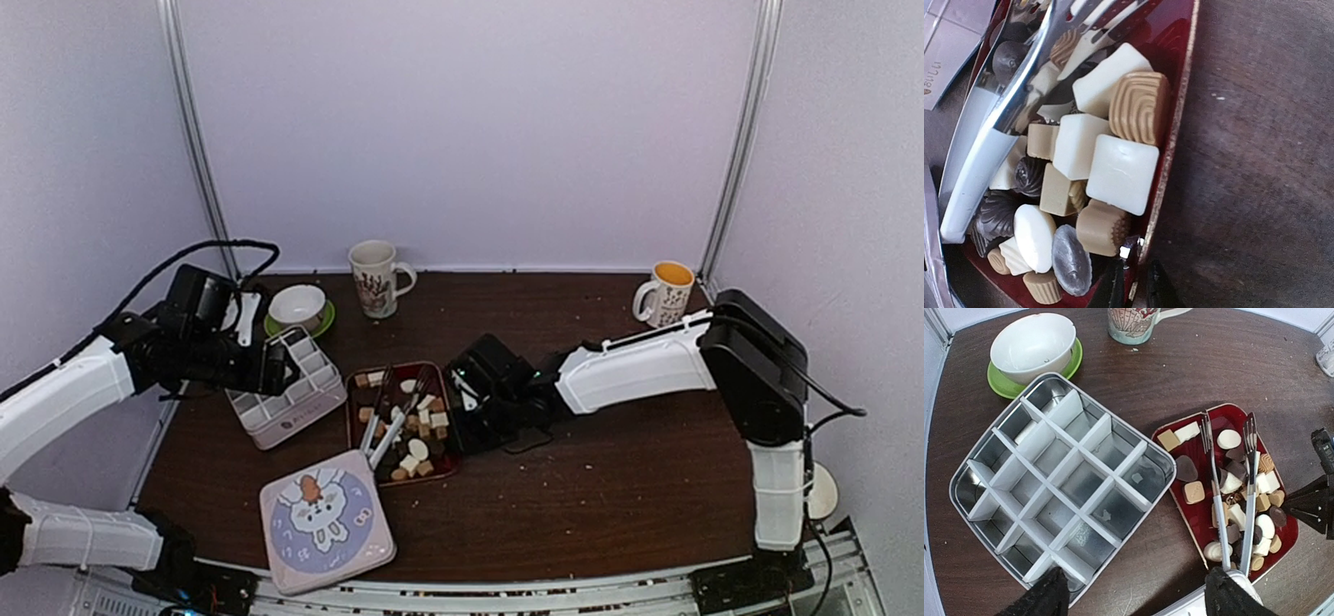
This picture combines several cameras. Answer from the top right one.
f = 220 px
**Distance of the spot at pixel (944, 119) from camera < 3.1 inches?
A) Yes
B) No**
B)

**I'm checking: the spot at pixel (1052, 194) further than 2 inches from the camera?
A) No
B) Yes**
B)

**Tell me how far into the scene the spot at pixel (1198, 48) sits, measured from the camera.
A) 8 inches
B) 3 inches
C) 5 inches
D) 4 inches**
D)

**Now find how far the spot at pixel (1119, 280) is from the spot at pixel (1052, 194). Use inches. A rough figure will do.**
2 inches.

**Measure the chocolate at (1122, 173) to the spot at pixel (944, 119), straight line.
A) 3 inches
B) 10 inches
C) 2 inches
D) 6 inches**
B)

**What's the depth to the chocolate at (1122, 173)?
A) 6 inches
B) 2 inches
C) 10 inches
D) 3 inches**
D)

**Checking: how far is the spot at pixel (1119, 280) from my camera right now?
A) 6 inches
B) 1 inch
C) 12 inches
D) 3 inches**
D)

